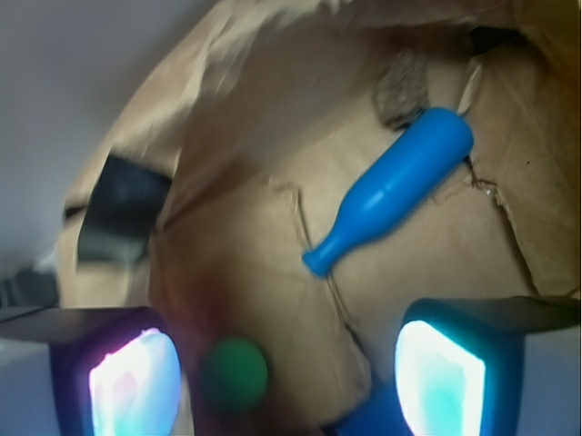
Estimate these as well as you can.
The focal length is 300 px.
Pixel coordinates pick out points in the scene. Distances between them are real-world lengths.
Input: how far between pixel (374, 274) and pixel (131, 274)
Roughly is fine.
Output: 134 mm
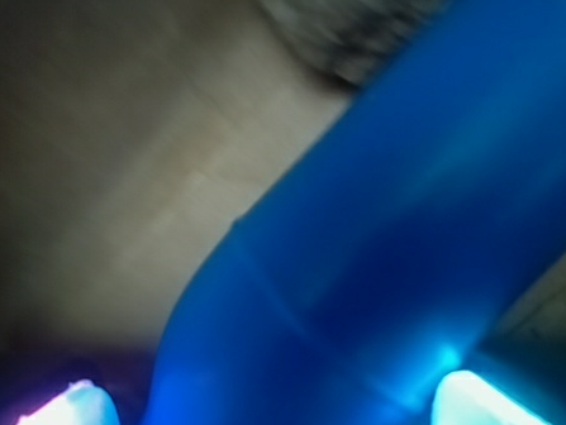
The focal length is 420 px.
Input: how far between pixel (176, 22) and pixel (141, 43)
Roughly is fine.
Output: 8 mm
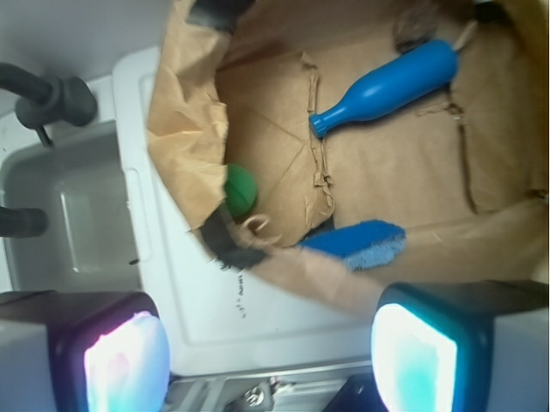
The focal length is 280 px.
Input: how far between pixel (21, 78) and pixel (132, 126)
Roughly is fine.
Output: 92 mm
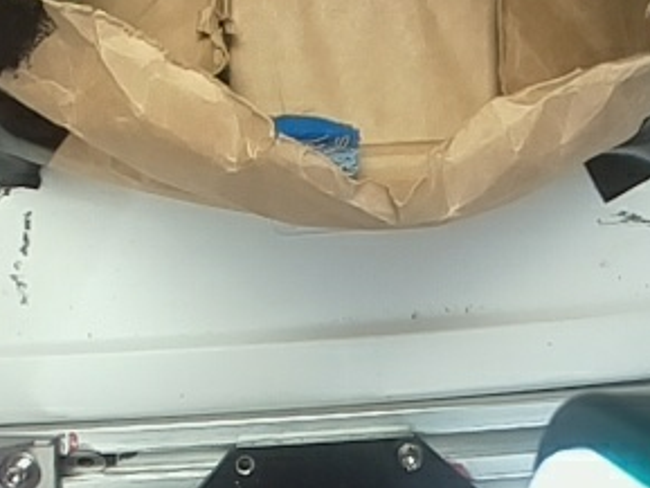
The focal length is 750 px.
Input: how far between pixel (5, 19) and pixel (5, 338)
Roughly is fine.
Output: 153 mm
